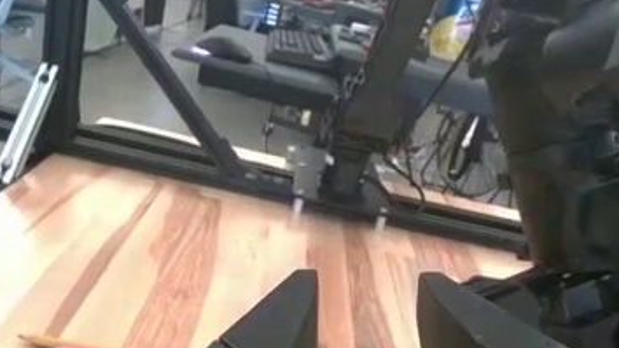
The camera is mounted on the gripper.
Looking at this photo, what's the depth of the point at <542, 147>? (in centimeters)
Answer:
Approximately 28.7 centimeters.
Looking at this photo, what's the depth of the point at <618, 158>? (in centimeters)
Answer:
Approximately 27.5 centimeters.
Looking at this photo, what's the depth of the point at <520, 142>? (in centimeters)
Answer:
Approximately 29.7 centimeters.
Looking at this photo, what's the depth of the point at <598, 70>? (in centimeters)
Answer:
Approximately 22.8 centimeters.
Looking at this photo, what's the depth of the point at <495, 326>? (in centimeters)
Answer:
Approximately 7.9 centimeters.
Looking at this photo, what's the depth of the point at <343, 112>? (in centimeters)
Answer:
Approximately 67.3 centimeters.
